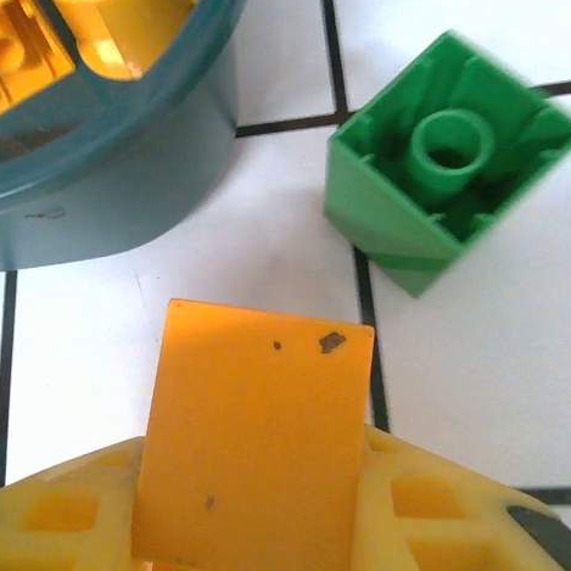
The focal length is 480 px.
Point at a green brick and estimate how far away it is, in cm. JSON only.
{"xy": [437, 127], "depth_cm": 8.9}
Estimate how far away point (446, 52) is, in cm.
9.0
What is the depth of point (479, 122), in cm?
8.5
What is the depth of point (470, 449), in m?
0.110
